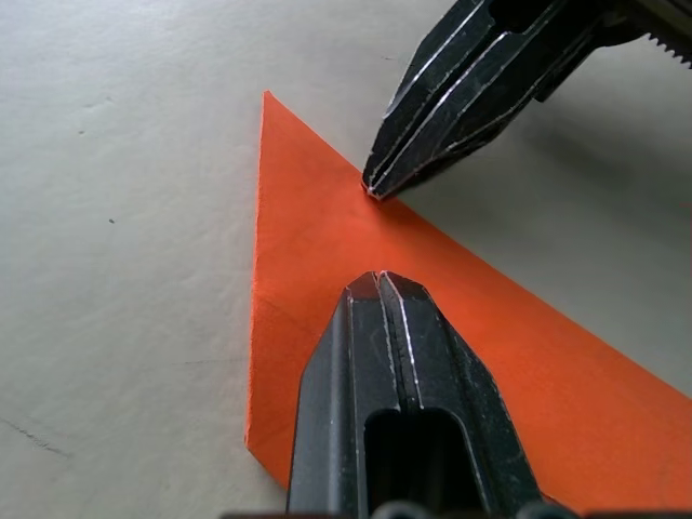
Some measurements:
Can you tell how far the point at [81, 331] is from the camera in mm? Return JSON.
Answer: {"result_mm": 93}
what is distance of the point at [539, 310] to the camera
Answer in mm. Return JSON.
Answer: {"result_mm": 108}
In the actual world, the paper located at [315, 254] is how far from the point at [366, 156] in mm? Return JSON.
Answer: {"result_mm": 39}
